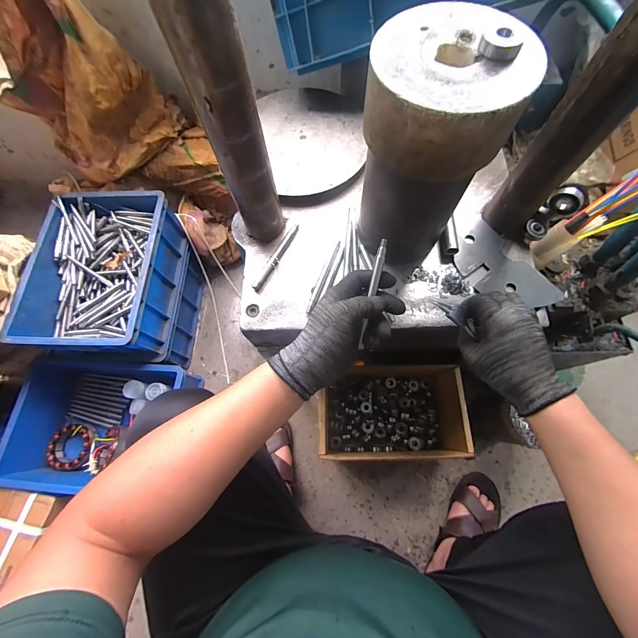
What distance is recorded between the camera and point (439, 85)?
244mm

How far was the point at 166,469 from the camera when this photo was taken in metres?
0.279

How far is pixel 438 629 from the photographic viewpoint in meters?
0.293

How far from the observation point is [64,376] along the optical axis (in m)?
0.816

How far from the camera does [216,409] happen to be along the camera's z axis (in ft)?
1.019

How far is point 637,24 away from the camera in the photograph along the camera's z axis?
0.819 ft

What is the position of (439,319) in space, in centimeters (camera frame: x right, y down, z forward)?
(17.8, 0.1, 43.7)

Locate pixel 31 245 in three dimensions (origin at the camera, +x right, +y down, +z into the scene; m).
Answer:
(-0.724, -0.184, 0.746)

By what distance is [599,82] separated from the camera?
0.936 ft

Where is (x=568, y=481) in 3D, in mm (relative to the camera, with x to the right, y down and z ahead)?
(260, 169, 308)

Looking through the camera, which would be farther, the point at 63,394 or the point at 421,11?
the point at 63,394

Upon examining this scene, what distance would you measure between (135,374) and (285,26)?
94.5 cm

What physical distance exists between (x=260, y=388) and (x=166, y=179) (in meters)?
0.809

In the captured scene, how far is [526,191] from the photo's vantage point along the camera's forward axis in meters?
0.408

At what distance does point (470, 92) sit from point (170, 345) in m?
0.806

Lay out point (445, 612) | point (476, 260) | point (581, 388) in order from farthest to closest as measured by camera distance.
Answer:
point (581, 388), point (476, 260), point (445, 612)

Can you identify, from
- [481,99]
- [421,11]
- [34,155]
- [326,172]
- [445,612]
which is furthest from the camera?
[34,155]

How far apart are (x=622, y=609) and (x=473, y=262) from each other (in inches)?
15.77

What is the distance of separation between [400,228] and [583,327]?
1.384ft

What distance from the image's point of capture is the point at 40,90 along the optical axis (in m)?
0.746

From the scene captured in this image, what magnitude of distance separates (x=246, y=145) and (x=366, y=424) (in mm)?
659

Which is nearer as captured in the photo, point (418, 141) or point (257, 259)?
point (418, 141)

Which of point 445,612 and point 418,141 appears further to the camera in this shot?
point 445,612
